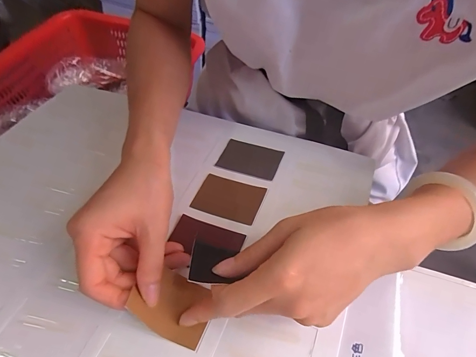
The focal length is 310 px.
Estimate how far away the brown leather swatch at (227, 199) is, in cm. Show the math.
Edges: (197, 191), (259, 208)
Real span ~ 6.7 cm
Span in the image = sqrt((259 - 197)**2 + (208 - 191)**2) = 64 px
Distance from the camera = focal length * real span / span in the image = 310 * 6.7 / 64 = 32.5 cm
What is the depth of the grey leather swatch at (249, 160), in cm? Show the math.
Edges: (221, 153), (278, 167)
Real span ~ 6.7 cm
Span in the image = sqrt((278 - 221)**2 + (167 - 153)**2) = 59 px
Distance from the camera = focal length * real span / span in the image = 310 * 6.7 / 59 = 35.2 cm
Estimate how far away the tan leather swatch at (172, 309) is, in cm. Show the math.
Edges: (131, 288), (206, 326)
Real span ~ 6.7 cm
Span in the image = sqrt((206 - 131)**2 + (326 - 288)**2) = 84 px
Distance from the camera = focal length * real span / span in the image = 310 * 6.7 / 84 = 24.7 cm
